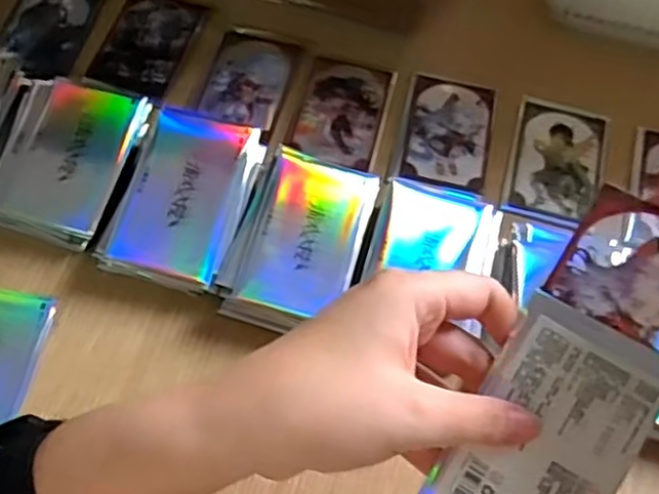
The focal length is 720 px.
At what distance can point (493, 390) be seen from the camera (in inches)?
10.81

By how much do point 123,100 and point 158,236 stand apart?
9.5cm

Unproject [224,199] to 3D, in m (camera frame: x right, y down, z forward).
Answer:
(-0.060, -0.027, 0.406)

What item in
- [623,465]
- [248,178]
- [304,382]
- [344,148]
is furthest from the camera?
[344,148]

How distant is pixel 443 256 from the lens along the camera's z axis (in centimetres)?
41.5

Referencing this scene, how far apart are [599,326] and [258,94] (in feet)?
0.937

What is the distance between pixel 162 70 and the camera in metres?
0.485

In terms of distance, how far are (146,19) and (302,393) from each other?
0.361m

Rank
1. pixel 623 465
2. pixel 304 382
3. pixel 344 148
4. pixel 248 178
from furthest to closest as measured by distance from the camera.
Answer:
pixel 344 148, pixel 248 178, pixel 623 465, pixel 304 382

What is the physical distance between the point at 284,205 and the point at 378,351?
177 millimetres

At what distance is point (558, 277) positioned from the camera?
279mm

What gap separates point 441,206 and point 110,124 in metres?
0.202

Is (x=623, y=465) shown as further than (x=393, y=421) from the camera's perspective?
Yes

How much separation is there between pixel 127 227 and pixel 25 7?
8.18 inches

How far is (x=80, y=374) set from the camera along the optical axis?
380 millimetres

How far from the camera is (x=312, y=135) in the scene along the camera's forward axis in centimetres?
46.5

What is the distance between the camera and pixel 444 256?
0.416 metres

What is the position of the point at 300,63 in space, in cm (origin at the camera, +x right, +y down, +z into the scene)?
(-2.0, -12.5, 49.5)

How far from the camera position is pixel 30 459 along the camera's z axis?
0.240 metres

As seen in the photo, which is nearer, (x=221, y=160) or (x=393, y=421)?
(x=393, y=421)

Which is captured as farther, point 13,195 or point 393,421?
point 13,195

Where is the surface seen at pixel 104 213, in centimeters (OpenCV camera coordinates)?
(-13.0, -1.9, 40.9)

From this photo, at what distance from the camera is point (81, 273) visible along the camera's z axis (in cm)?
40.8
